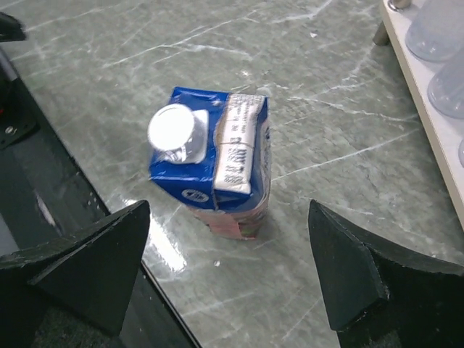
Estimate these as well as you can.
Q: Within the frame, could more equal-width items be lined up side by side to the left of the bottle seen at [436, 32] than to its right?
A: yes
Q: If a laser pointer held at the bottle seen at [436, 32] put its dot on the white cap seen at [171, 126], in which direction across the image was it shining, left or right?
A: left
